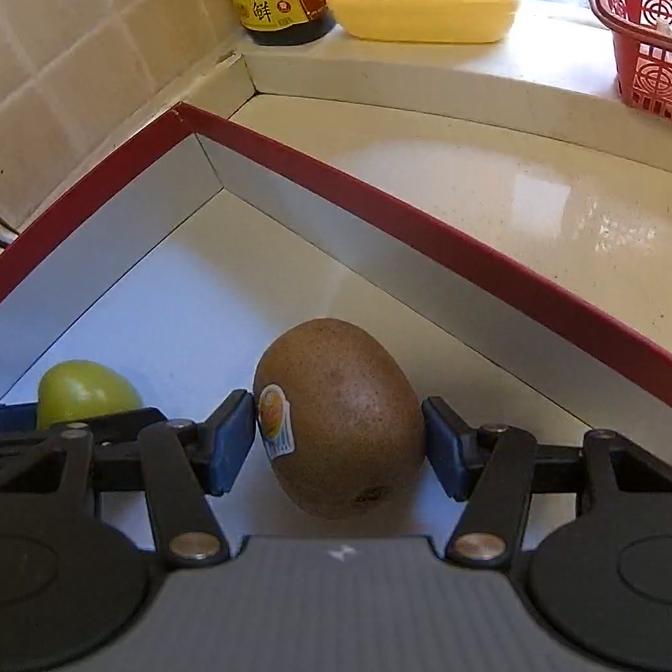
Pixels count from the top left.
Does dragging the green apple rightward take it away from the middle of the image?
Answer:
No.
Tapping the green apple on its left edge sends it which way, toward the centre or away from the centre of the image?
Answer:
Toward the centre.
